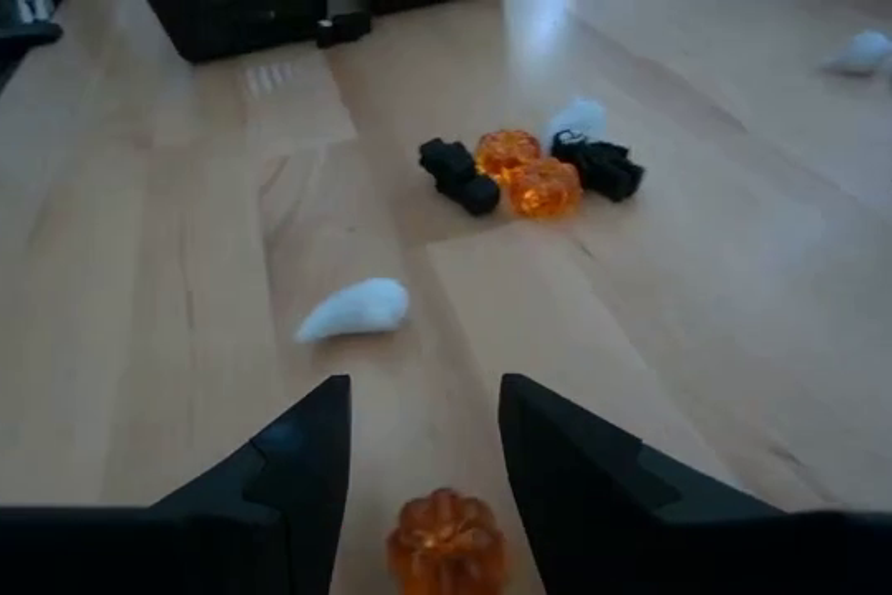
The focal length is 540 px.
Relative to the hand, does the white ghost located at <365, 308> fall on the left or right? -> Left
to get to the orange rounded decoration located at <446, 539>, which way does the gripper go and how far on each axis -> Right 2 millimetres, down 19 millimetres and back 20 millimetres
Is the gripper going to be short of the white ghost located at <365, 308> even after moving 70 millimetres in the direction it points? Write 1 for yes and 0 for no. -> 0
